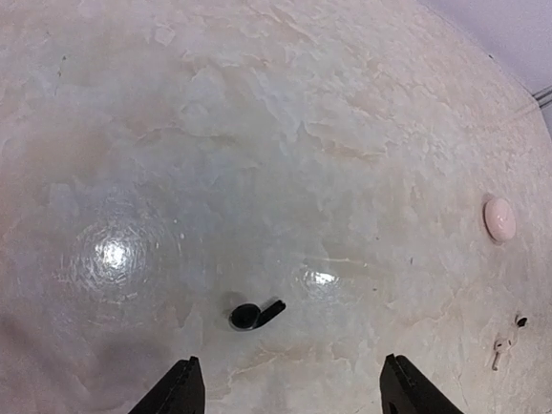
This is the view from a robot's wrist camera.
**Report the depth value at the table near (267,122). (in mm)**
Looks like 220 millimetres.

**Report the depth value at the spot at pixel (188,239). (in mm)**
Looks like 174 millimetres.

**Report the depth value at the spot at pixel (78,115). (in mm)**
Looks like 166 millimetres.

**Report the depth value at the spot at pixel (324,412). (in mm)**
Looks like 174 millimetres.

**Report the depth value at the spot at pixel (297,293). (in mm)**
Looks like 192 millimetres.

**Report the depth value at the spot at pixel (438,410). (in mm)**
Looks like 59 millimetres.

